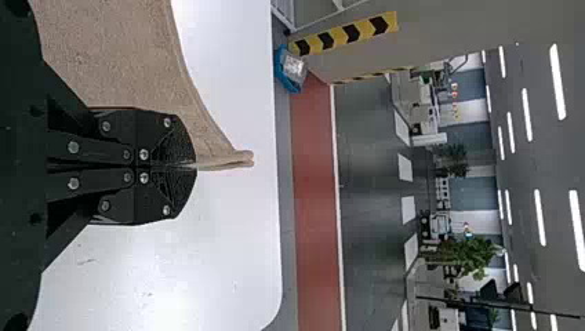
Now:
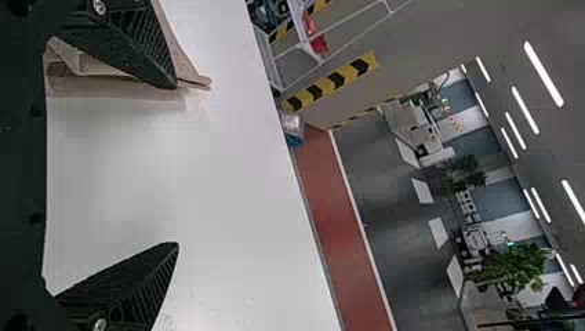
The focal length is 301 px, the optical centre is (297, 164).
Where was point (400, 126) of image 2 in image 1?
[403, 99]
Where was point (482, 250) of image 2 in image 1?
[442, 234]
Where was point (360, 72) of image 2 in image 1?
[377, 31]
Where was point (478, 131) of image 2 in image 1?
[475, 124]
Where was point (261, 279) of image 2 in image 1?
[212, 202]
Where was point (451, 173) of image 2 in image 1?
[438, 158]
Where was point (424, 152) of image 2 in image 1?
[418, 131]
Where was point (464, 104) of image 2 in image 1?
[472, 93]
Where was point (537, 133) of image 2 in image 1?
[530, 140]
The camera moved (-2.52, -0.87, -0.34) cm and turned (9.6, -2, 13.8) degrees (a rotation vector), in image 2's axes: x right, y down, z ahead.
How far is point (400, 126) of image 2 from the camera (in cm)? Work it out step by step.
Same point in image 1: (403, 99)
Lens distortion: small
Corrected for the turn = (403, 99) rotated by (-9.6, 2, -13.8) degrees = (399, 125)
Shift in x = 399 - 400 = -1 px, too small to triangulate
Depth ≈ 662.7 cm
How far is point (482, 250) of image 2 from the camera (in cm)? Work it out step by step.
Same point in image 1: (442, 234)
Lens distortion: small
Corrected for the turn = (442, 234) rotated by (-9.6, 2, -13.8) degrees = (482, 250)
Shift in x = 482 - 482 = 0 px, too small to triangulate
Depth ≈ 789.7 cm
